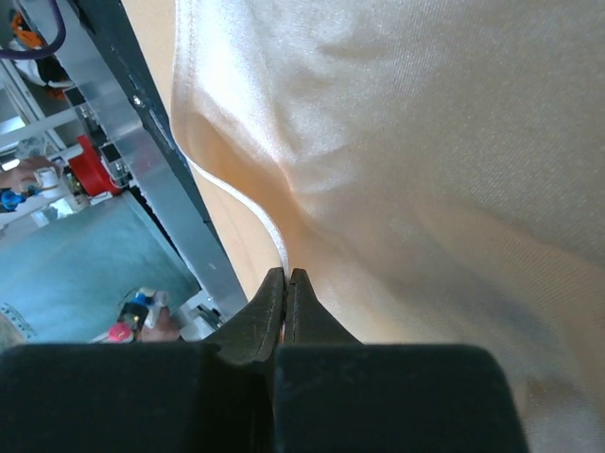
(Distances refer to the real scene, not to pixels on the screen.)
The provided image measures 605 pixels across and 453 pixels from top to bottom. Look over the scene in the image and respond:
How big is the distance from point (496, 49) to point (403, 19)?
0.063 ft

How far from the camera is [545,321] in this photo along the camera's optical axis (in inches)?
3.23

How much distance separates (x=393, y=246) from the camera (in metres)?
0.113

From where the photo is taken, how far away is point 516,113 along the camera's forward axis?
0.212 ft

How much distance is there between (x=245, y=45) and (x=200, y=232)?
0.311 metres

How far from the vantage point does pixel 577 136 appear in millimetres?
59

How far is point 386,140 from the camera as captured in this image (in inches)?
3.64

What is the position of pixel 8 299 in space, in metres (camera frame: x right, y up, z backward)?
(-0.676, -0.162, -0.835)

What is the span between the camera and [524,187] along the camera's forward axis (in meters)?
0.071

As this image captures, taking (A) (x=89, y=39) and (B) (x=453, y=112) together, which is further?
(A) (x=89, y=39)

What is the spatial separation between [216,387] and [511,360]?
0.283ft

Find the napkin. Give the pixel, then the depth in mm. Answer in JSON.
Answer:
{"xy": [425, 170], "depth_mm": 87}

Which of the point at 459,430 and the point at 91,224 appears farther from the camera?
the point at 91,224

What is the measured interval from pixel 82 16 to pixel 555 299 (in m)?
0.370

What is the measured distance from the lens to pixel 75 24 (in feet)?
1.159

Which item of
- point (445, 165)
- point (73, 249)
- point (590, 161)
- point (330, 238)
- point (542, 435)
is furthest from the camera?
point (73, 249)

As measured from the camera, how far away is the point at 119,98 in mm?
375

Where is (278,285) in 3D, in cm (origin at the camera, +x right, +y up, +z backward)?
(-0.9, -1.9, -12.1)
